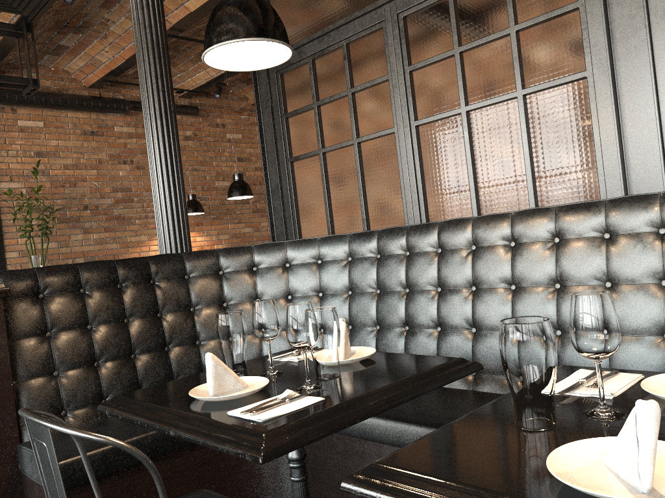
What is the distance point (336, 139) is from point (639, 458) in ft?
9.87

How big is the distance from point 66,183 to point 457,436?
6.91 meters

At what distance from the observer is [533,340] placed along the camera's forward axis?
42.2 inches

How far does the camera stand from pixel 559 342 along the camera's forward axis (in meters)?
2.13

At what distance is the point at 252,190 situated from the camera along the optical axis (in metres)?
8.91

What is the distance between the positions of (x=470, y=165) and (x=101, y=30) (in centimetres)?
476

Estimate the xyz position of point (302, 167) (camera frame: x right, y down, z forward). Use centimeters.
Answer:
(-20, -55, 386)

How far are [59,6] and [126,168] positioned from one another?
2.60 metres

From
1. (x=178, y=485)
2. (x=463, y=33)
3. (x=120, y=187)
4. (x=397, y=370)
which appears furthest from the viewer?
(x=120, y=187)

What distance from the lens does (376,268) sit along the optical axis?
282 centimetres

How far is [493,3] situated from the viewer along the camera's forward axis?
9.10 ft

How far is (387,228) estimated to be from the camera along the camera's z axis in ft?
9.24

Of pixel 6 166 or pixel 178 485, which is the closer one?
pixel 178 485

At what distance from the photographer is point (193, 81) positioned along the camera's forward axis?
769 centimetres

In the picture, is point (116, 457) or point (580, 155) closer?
point (116, 457)

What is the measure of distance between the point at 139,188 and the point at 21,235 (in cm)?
171

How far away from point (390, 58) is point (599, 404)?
8.19ft

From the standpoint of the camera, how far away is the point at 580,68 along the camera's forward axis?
251 centimetres

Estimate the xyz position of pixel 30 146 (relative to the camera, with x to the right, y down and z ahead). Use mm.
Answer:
(-3533, -1195, 6731)

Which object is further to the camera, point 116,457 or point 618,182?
point 618,182

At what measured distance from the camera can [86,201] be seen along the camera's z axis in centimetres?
714

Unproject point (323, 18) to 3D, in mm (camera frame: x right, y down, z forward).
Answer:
(-59, -1444, 3602)

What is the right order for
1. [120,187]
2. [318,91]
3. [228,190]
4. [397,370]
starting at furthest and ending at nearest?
1. [120,187]
2. [228,190]
3. [318,91]
4. [397,370]
